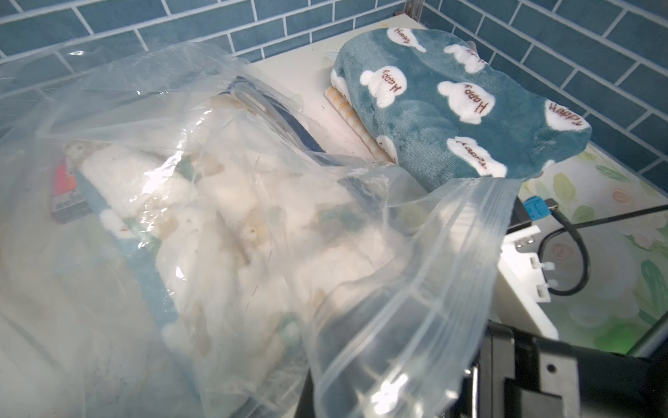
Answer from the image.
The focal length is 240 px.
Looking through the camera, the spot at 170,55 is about 17.4 inches away.
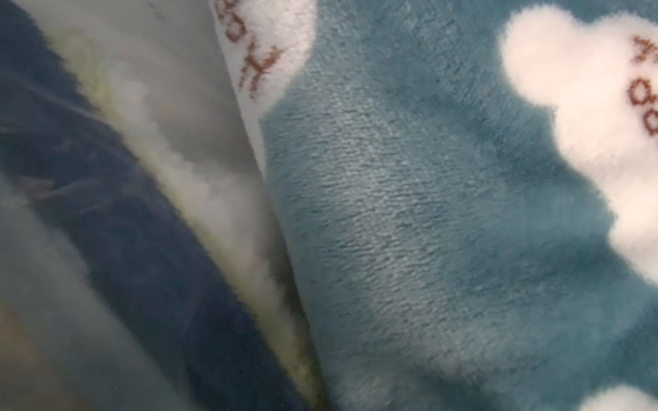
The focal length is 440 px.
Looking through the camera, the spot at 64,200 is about 4.0 inches away.
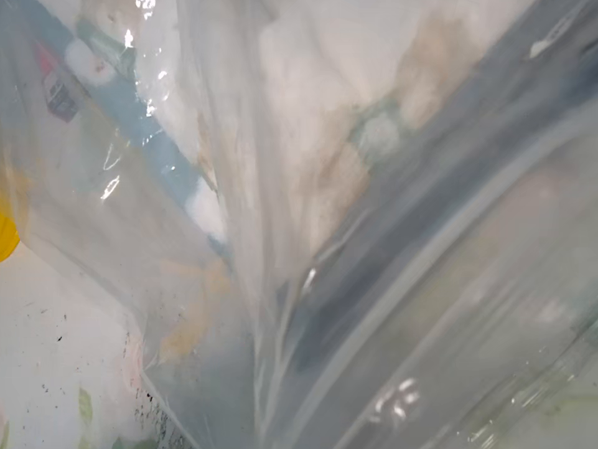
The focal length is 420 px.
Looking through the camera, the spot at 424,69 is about 6.0 inches away.
